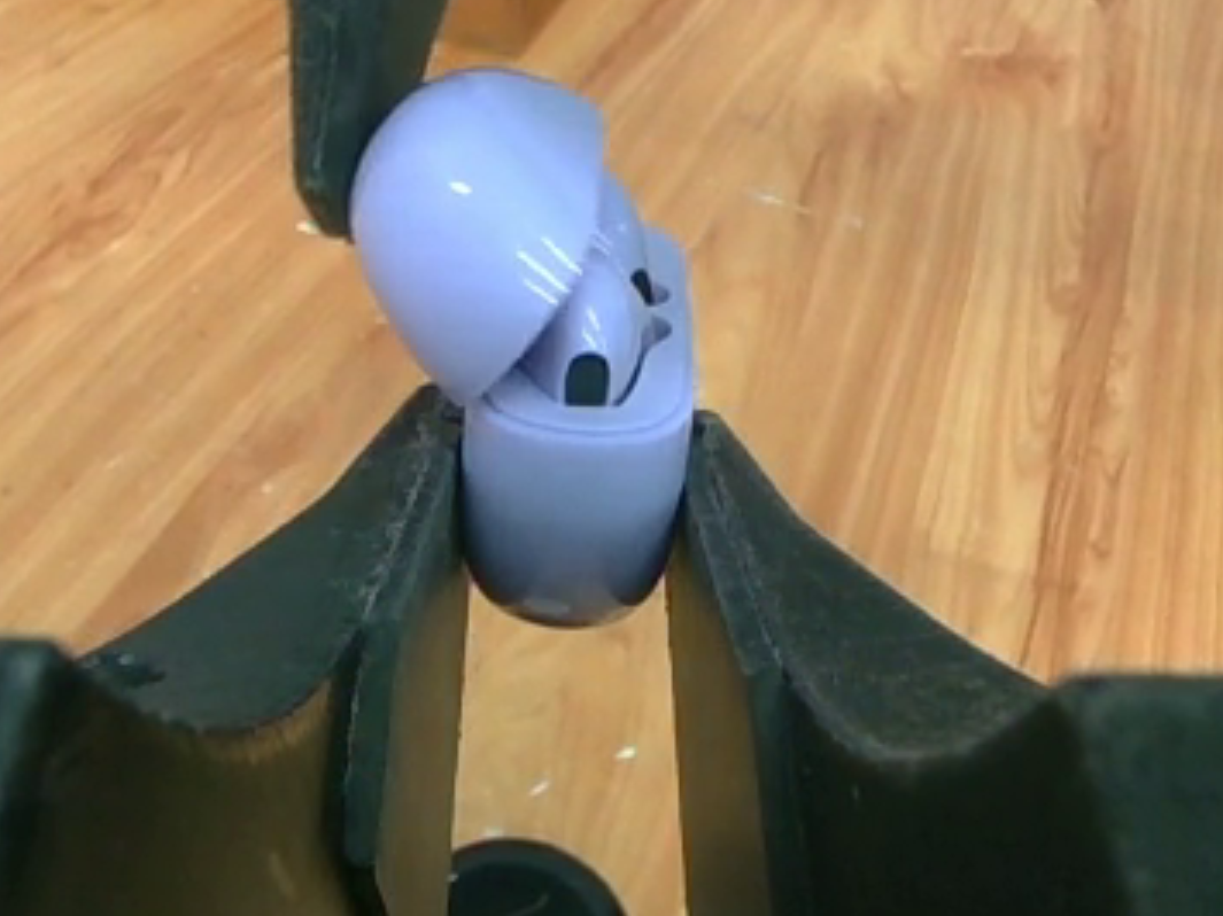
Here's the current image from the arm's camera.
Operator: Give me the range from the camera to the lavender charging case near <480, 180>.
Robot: 11.4 cm
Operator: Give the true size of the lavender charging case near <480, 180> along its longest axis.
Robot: 4.9 cm
